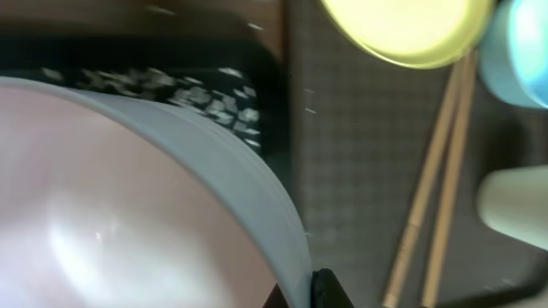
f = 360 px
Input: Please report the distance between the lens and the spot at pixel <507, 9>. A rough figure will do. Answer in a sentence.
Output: Relative to the camera, the spot at pixel <507, 9> sits at a depth of 29 cm.
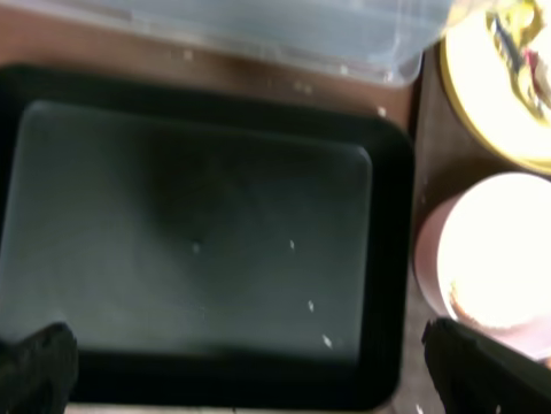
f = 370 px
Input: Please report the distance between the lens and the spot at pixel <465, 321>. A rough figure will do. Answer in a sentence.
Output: Relative to the camera, the spot at pixel <465, 321> sits at a depth of 28 cm.
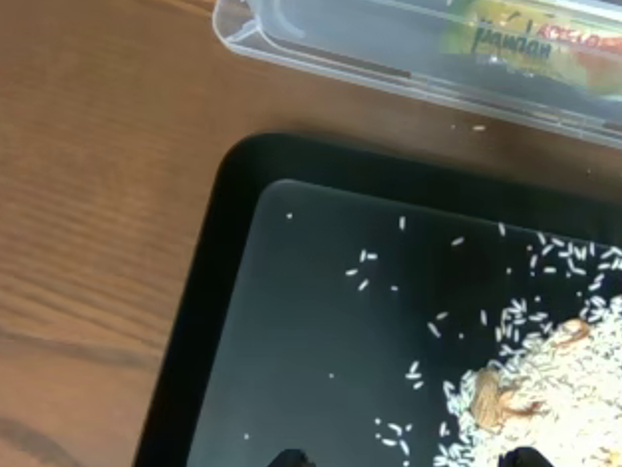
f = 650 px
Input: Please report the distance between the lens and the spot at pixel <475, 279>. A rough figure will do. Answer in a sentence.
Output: Relative to the camera, the spot at pixel <475, 279> sits at a depth of 31 cm.
